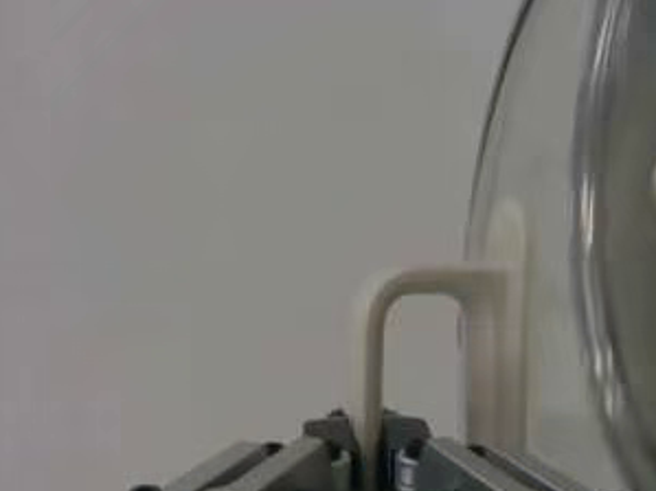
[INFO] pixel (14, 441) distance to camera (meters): 0.568
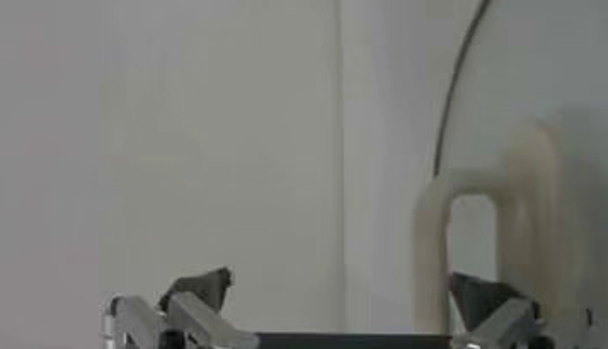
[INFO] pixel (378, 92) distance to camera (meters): 0.451
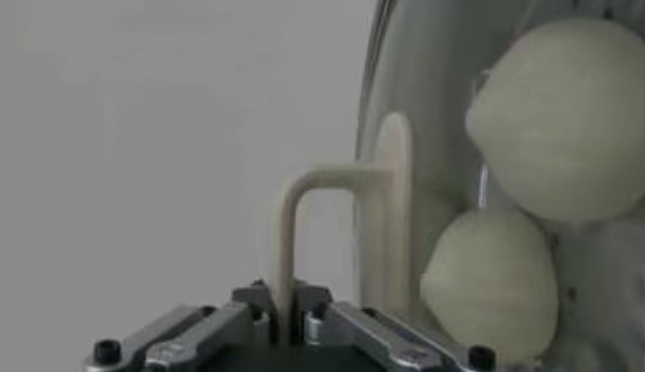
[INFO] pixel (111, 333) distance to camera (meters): 0.496
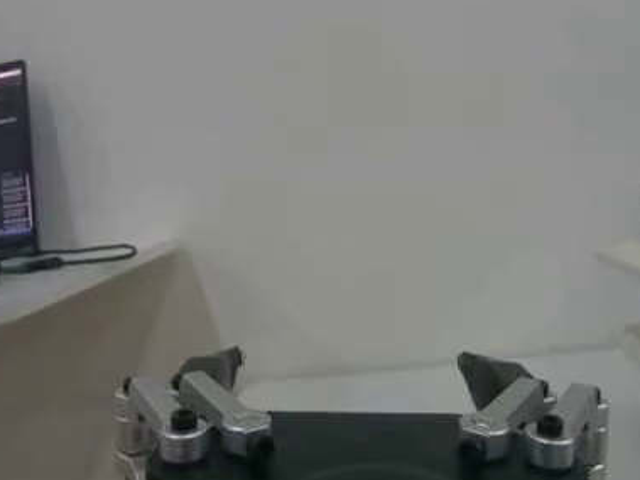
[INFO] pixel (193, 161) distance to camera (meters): 0.740
